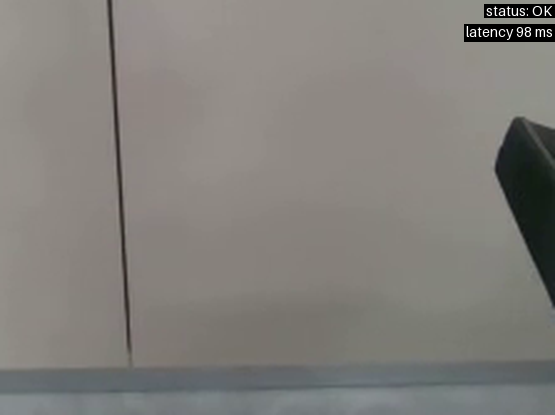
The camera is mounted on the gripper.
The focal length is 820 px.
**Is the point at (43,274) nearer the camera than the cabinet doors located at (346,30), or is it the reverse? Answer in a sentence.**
Measured from the camera, the closer of the point at (43,274) and the cabinet doors located at (346,30) is the cabinet doors located at (346,30).

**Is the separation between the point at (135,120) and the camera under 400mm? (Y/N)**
N

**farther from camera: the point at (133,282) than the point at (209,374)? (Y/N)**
N

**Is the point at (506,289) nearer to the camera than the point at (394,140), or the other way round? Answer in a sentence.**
Between the point at (394,140) and the point at (506,289), the one more in the foreground is the point at (394,140).

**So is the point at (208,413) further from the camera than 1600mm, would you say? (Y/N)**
N

